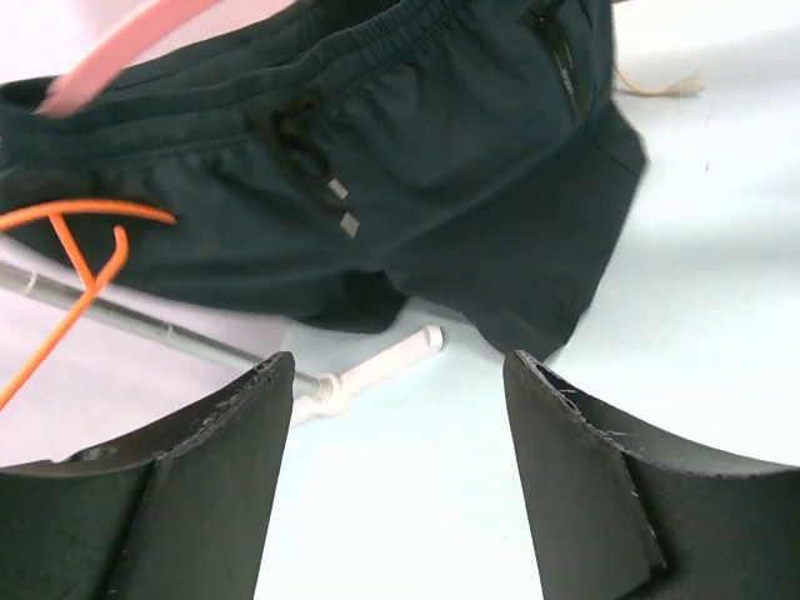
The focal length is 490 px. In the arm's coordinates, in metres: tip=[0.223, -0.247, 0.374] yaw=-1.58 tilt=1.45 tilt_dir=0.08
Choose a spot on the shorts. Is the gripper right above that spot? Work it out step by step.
Shorts: at (376, 164)
Spot straight below the gripper: (656, 505)
Offset right in the image ≈ -0.066 m
Offset up in the image ≈ 0.182 m
Image right, in the arm's axes = (cos(yaw), sin(yaw)) = (cos(-1.58), sin(-1.58)) = (-0.009, -1.000)
Image up, in the arm's axes = (-sin(yaw), cos(yaw)) = (1.000, -0.009)
Move = offset right · image right + offset up · image up = -0.066 · (-0.009, -1.000) + 0.182 · (1.000, -0.009) = (0.183, 0.064) m
New position = tip + move = (0.223, -0.247) + (0.183, 0.064) = (0.406, -0.183) m
Length of the move = √(0.183² + 0.064²) = 0.194 m
Lined up (within 0.02 m)? 0.194 ≥ 0.02, so no
